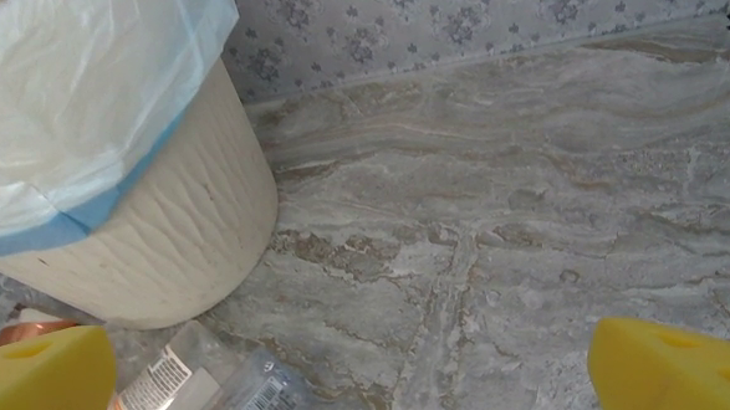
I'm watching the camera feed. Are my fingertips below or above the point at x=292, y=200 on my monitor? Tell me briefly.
The fingertips appear below the point at x=292, y=200 in the image.
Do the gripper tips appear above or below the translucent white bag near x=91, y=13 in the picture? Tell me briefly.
In the picture, the gripper tips are below the translucent white bag near x=91, y=13.
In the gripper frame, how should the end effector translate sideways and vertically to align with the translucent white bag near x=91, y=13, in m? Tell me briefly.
Go 0.116m left and 0.040m up.
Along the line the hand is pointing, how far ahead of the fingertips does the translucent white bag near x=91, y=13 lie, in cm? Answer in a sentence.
Along the tool axis, the translucent white bag near x=91, y=13 sits beyond the tool tip by 15.8cm.
